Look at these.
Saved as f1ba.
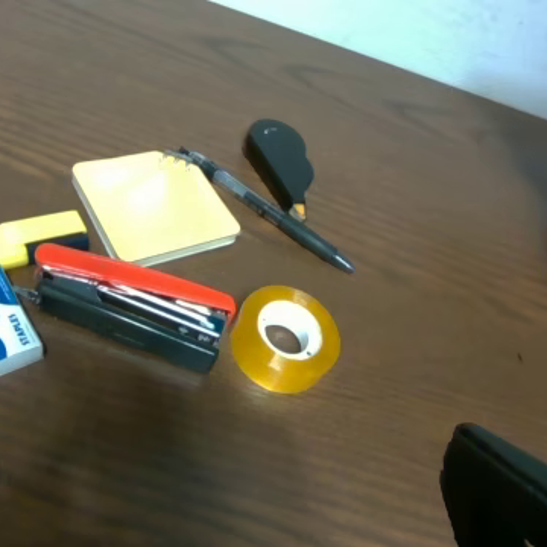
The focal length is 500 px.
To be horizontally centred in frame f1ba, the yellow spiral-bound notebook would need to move right.
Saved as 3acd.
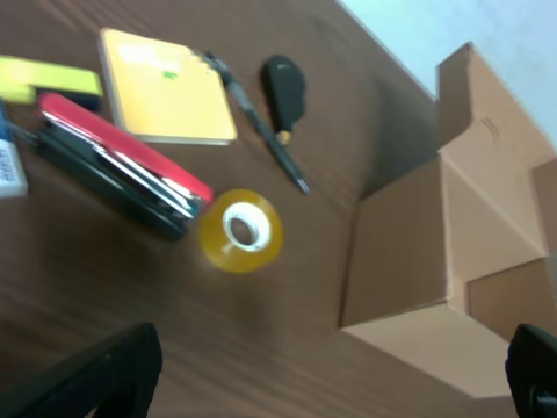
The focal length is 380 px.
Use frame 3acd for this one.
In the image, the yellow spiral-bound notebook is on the left.
